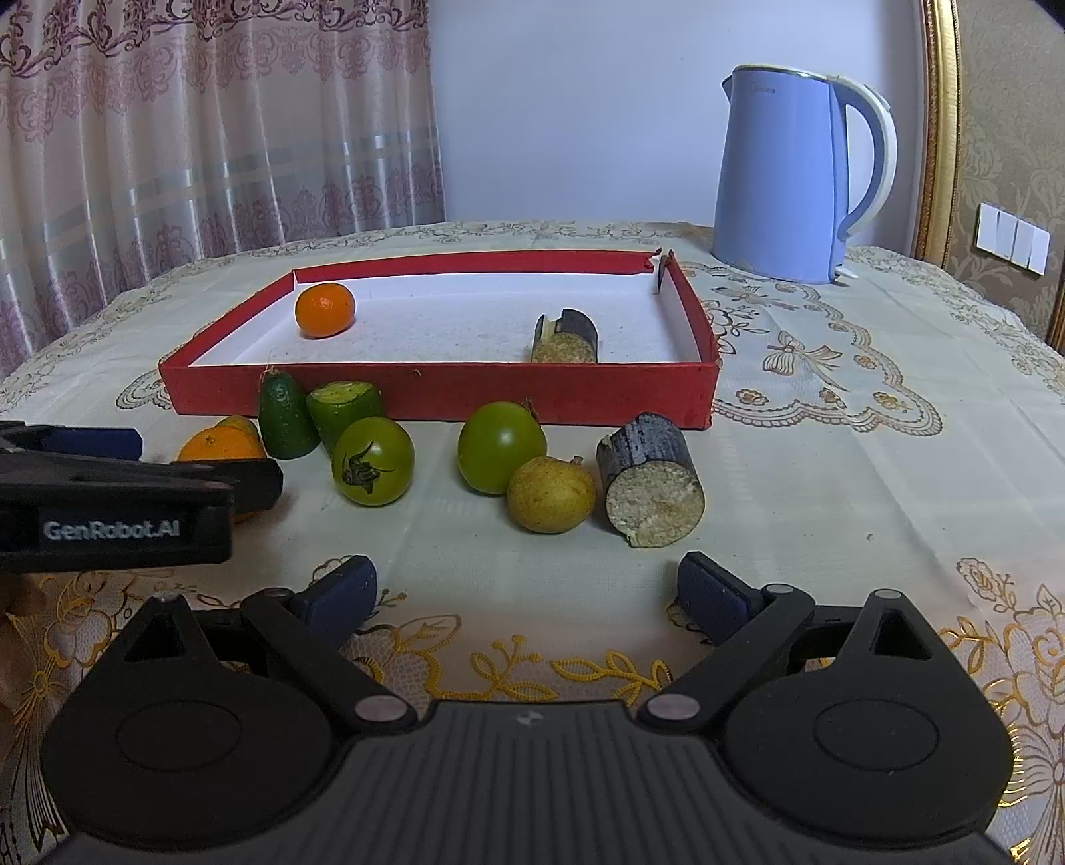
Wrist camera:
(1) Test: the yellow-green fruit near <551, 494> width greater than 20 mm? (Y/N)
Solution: Y
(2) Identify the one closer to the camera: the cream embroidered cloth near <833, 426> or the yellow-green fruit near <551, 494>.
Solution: Pretty sure it's the yellow-green fruit.
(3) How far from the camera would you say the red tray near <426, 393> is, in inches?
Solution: Roughly 9.0 in from the viewpoint.
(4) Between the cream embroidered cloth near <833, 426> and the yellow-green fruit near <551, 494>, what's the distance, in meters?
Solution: approx 0.166 m
